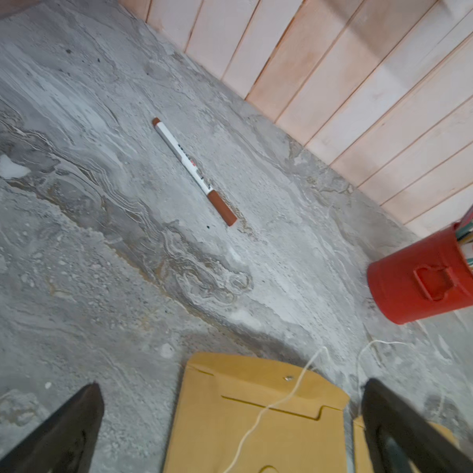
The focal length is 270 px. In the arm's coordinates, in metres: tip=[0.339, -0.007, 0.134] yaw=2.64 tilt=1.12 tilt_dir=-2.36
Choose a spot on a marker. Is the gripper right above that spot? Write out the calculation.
Marker: pixel (186, 160)
Spot straight below the gripper: (144, 408)
Gap right in the image ≈ 0.005 m
Gap up in the image ≈ 0.219 m
Image right, in the arm's axes = (cos(yaw), sin(yaw)) = (cos(2.64), sin(2.64)) = (-0.877, 0.481)
Image up, in the arm's axes = (-sin(yaw), cos(yaw)) = (-0.481, -0.877)
Move = gap right · image right + gap up · image up = 0.005 · (-0.877, 0.481) + 0.219 · (-0.481, -0.877) = (-0.110, -0.190) m
Goal = tip + move = (0.339, -0.007) + (-0.110, -0.190) = (0.229, -0.197) m
Distance to move = √((-0.110)² + (-0.190)²) = 0.220 m
Lined up (within 0.02 m)? 0.220 ≥ 0.02, so no
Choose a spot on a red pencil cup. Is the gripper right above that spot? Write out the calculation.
Red pencil cup: pixel (423, 281)
Spot straight below the gripper: (144, 408)
Gap right in the image ≈ 0.294 m
Gap up in the image ≈ 0.125 m
Image right, in the arm's axes = (cos(yaw), sin(yaw)) = (cos(2.64), sin(2.64)) = (-0.877, 0.481)
Image up, in the arm's axes = (-sin(yaw), cos(yaw)) = (-0.481, -0.877)
Move = gap right · image right + gap up · image up = 0.294 · (-0.877, 0.481) + 0.125 · (-0.481, -0.877) = (-0.318, 0.032) m
Goal = tip + move = (0.339, -0.007) + (-0.318, 0.032) = (0.021, 0.025) m
Distance to move = √((-0.318)² + 0.032²) = 0.320 m
Lined up (within 0.02 m)? 0.320 ≥ 0.02, so no
